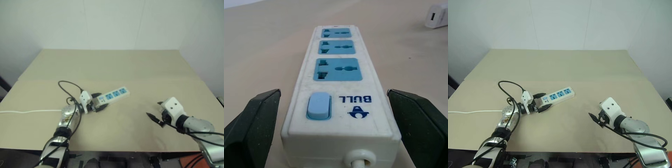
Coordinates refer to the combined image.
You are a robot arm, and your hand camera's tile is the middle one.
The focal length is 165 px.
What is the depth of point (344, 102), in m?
0.09
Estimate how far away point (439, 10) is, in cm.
26.0
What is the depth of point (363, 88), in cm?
9.8
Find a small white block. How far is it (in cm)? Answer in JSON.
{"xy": [438, 15], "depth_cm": 26.1}
